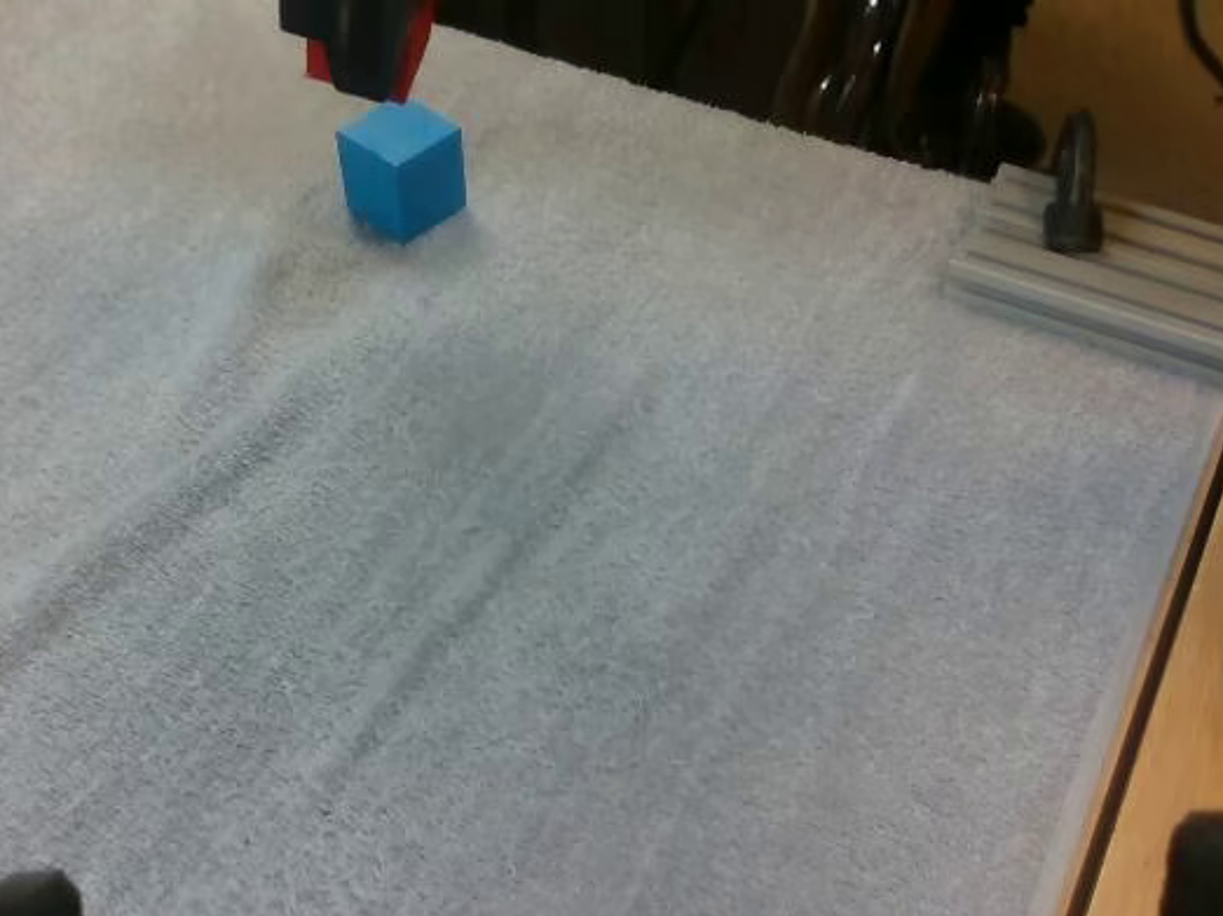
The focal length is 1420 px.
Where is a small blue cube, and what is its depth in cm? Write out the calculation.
Position in the image: (401, 153)
Opposite edges: (344, 179), (463, 166)
Size in the image = sqrt((463 - 344)^2 + (179 - 166)^2) = 120 px
True size ≈ 5.6 cm
Distance = focal length * true size / size in the image = 1420 * 5.6 / 120 = 66.3 cm
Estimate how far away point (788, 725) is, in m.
0.485
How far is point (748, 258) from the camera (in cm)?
64.7
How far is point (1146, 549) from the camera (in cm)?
52.8
